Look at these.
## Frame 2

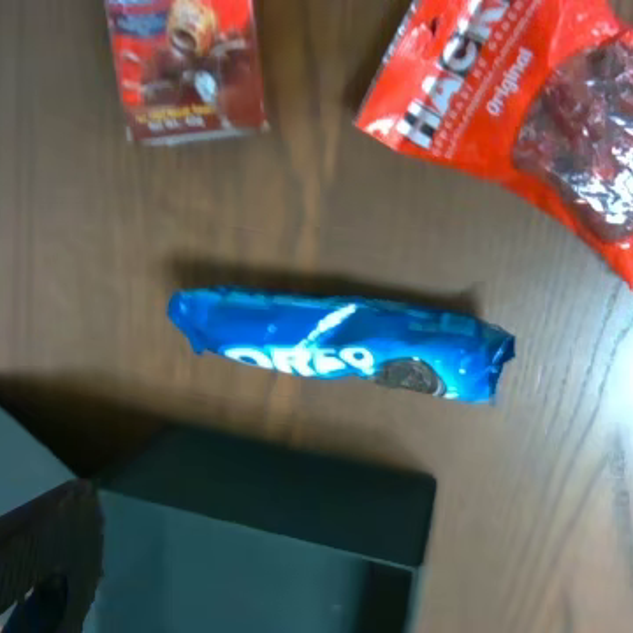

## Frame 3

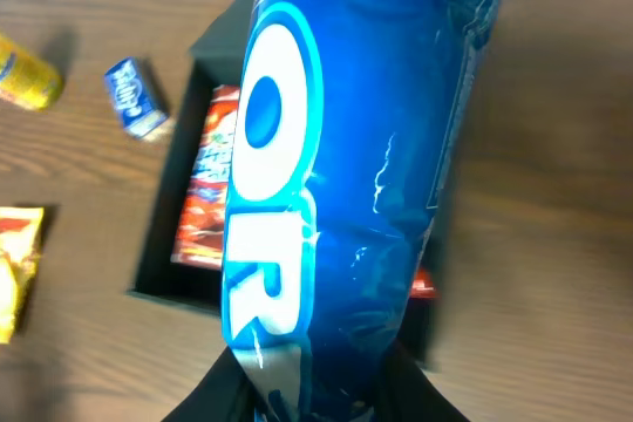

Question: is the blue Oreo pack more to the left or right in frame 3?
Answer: Left

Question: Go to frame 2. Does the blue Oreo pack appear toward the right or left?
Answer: Right

